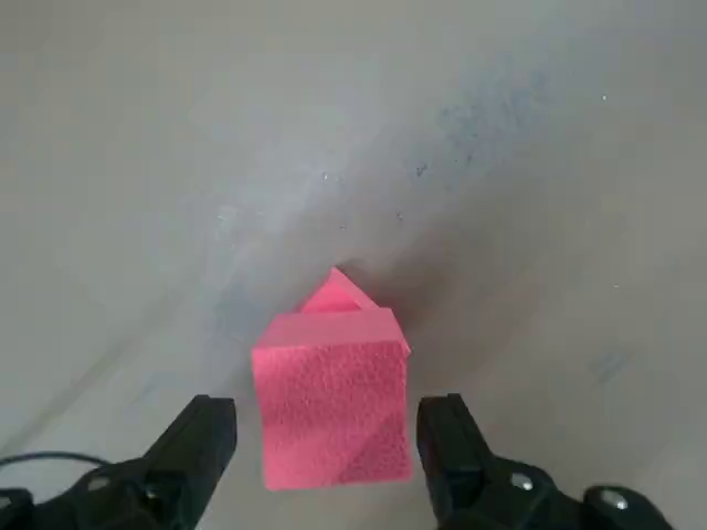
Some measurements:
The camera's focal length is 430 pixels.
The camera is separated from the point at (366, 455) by 16.8cm.
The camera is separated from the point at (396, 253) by 28.3cm.
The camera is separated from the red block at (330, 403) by 16.6cm.
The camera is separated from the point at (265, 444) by 16.7cm.
